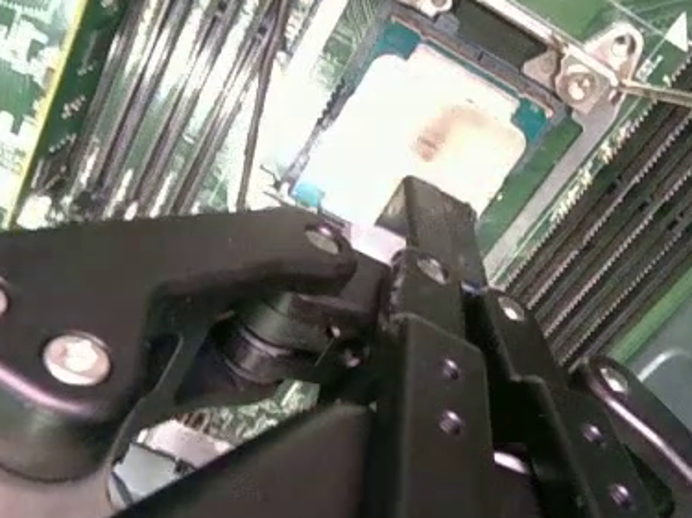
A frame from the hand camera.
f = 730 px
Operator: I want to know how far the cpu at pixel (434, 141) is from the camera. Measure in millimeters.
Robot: Roughly 177 millimeters.
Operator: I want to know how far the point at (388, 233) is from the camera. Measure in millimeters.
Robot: Roughly 150 millimeters.
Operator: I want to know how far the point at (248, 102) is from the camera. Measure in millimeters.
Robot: Roughly 183 millimeters.
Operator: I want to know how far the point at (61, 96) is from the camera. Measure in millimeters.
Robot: Roughly 158 millimeters.
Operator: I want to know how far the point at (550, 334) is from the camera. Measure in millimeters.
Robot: Roughly 211 millimeters.
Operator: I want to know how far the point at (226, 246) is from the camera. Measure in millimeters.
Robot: Roughly 101 millimeters.
